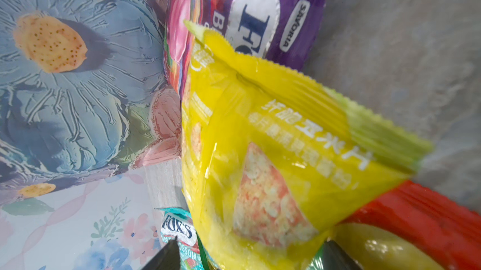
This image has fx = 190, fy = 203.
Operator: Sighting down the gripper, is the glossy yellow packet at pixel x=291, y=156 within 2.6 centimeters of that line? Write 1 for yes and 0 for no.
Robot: 0
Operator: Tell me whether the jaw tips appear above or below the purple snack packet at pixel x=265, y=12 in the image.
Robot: below
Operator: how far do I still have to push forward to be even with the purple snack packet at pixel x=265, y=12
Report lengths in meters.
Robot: 0.06
